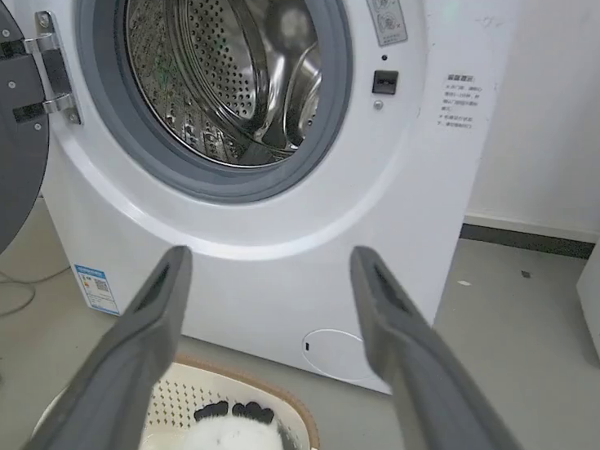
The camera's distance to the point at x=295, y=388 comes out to 25.6 inches.
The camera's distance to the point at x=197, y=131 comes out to 30.2 inches.
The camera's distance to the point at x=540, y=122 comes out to 32.2 inches.
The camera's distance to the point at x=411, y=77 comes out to 15.1 inches.
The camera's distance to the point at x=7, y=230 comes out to 19.4 inches.
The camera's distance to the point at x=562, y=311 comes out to 32.0 inches.
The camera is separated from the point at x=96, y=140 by 21.2 inches.
